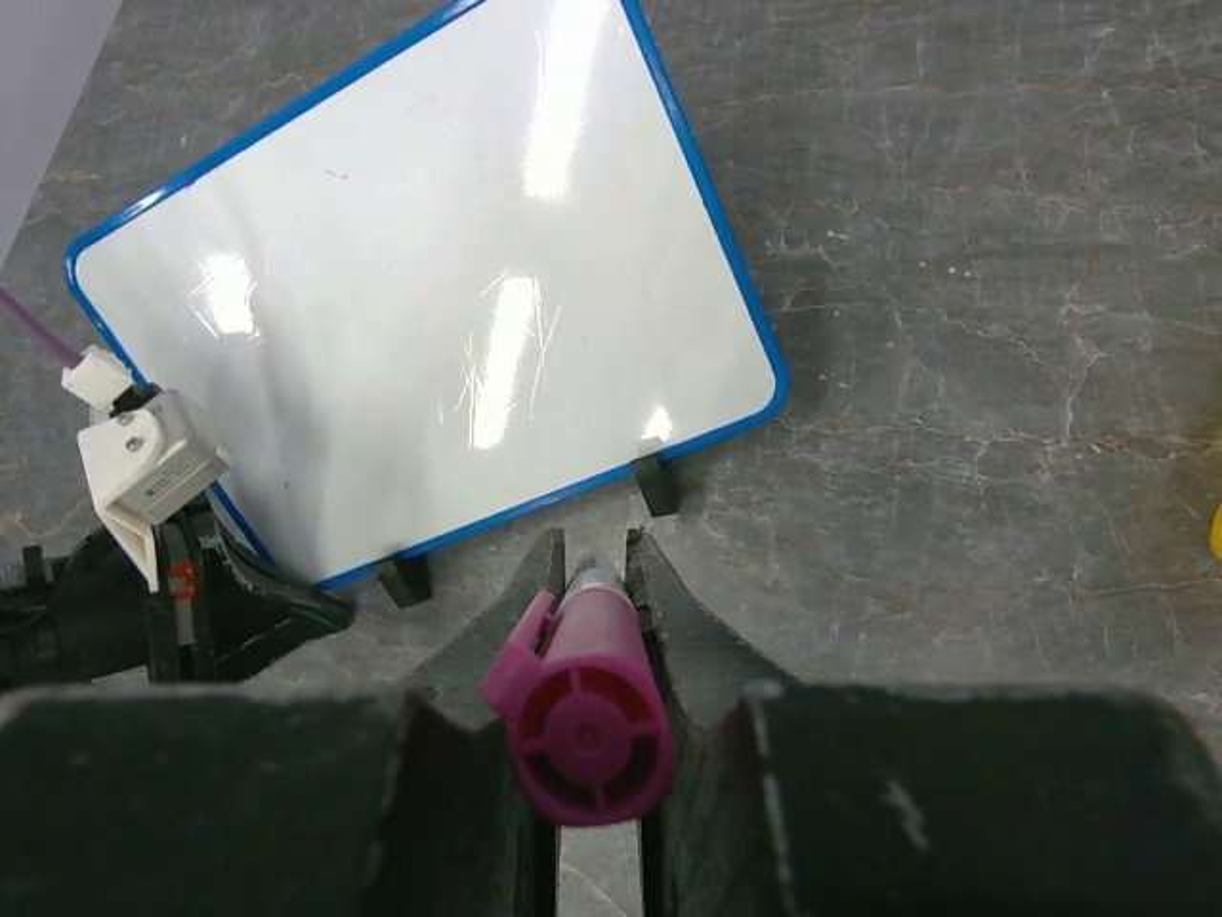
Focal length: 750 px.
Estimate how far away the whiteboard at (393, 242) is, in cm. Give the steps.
Physical span ≈ 20.4 cm
Endpoints: (328, 83), (507, 516)
Span in pixels = √((507 - 328)² + (516 - 83)²) = 469 px
Distance from the camera = focal length × physical span / span in pixels = 750 × 20.4 / 469 = 32.6 cm
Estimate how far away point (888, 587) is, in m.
0.34
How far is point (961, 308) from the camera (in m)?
0.35
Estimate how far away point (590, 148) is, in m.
0.31
